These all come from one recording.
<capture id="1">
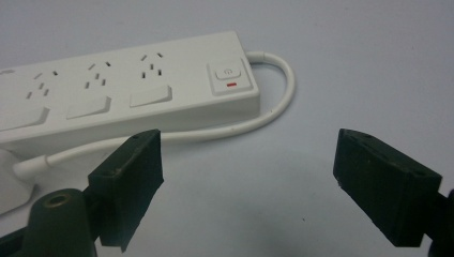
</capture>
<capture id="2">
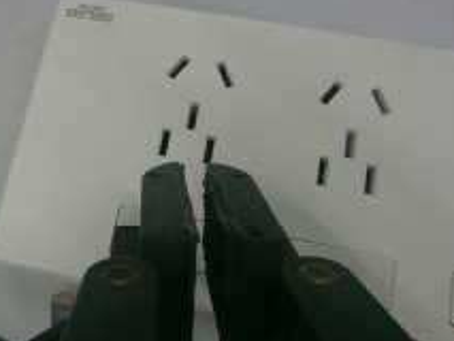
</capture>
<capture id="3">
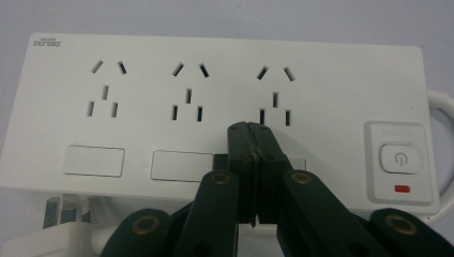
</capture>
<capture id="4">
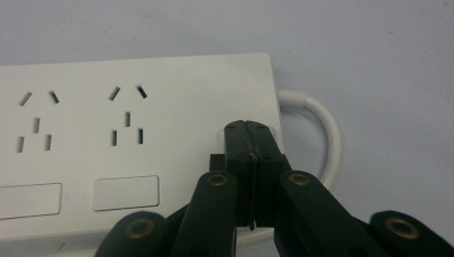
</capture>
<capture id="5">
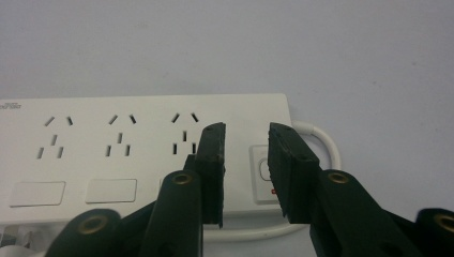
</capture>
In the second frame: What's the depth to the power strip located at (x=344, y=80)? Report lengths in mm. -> Approximately 140 mm
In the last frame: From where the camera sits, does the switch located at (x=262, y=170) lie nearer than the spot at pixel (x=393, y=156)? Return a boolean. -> True
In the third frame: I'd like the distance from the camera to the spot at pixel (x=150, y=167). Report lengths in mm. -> Approximately 113 mm
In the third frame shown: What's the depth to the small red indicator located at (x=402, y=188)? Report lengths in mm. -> Approximately 105 mm
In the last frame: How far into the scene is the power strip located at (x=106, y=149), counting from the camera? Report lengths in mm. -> Approximately 155 mm
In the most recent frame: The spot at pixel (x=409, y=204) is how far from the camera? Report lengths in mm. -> Approximately 170 mm
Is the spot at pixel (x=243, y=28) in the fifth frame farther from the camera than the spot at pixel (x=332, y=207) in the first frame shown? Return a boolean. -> True
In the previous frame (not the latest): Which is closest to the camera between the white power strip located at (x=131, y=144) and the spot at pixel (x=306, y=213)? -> The spot at pixel (x=306, y=213)
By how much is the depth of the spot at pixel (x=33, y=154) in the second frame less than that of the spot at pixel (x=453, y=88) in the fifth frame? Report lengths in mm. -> 90 mm
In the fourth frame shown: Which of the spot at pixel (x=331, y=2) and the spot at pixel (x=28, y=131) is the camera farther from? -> The spot at pixel (x=331, y=2)
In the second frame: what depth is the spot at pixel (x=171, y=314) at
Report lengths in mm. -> Approximately 77 mm
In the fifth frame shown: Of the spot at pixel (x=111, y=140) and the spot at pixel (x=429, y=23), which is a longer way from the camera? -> The spot at pixel (x=429, y=23)
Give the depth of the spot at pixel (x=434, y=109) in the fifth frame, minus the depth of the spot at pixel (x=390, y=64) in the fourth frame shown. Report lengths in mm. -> 41 mm
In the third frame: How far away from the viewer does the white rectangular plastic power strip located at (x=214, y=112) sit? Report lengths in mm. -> Approximately 117 mm
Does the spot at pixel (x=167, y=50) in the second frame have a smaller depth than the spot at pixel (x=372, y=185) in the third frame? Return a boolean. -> False
